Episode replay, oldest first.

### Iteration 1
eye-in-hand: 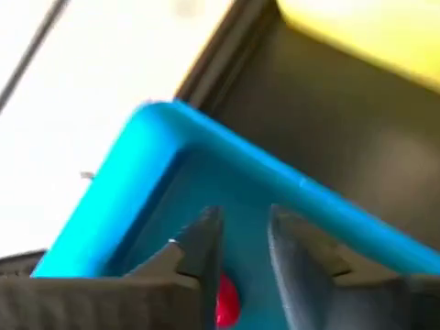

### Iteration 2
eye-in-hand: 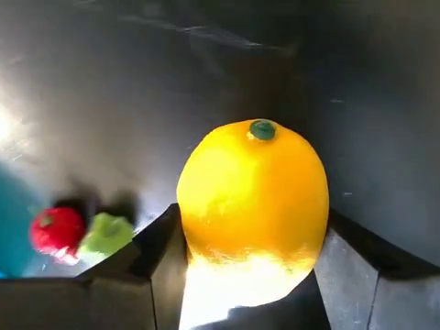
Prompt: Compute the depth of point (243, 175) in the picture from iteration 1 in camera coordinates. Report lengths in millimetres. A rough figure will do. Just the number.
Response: 189

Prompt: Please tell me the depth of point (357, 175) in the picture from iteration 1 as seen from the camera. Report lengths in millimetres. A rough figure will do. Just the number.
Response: 173

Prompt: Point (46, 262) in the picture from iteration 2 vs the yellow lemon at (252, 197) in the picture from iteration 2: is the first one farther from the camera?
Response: yes

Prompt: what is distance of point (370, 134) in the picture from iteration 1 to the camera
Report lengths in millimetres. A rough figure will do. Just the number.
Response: 175

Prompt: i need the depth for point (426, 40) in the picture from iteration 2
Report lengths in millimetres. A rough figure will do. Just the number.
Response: 95

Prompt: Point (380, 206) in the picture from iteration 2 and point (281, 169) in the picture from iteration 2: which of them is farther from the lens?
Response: point (380, 206) in the picture from iteration 2

